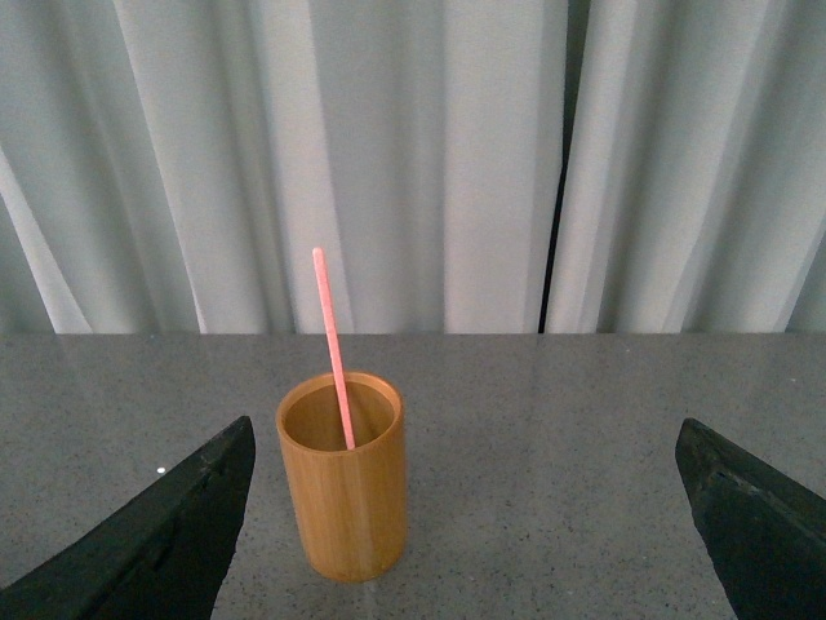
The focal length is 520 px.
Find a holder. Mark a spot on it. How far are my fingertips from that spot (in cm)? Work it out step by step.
Where the fingertips would meet: at (454, 432), depth ≈ 10.0 cm
Holder: at (345, 479), depth ≈ 30.7 cm
Forward = object depth - fingertip depth = 30.7 - 10.0 = 20.7 cm
Right of the fingertips ≈ -4.9 cm
Down from the fingertips ≈ 7.5 cm
Total distance = sqrt(forward^2 + right^2 + down^2) = sqrt(20.7^2 + (-4.9)^2 + 7.5^2) = 22.6 cm
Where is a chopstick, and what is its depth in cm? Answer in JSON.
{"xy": [332, 344], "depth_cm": 35.5}
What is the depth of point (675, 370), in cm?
57.9
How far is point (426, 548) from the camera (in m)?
0.386
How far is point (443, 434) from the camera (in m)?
0.493
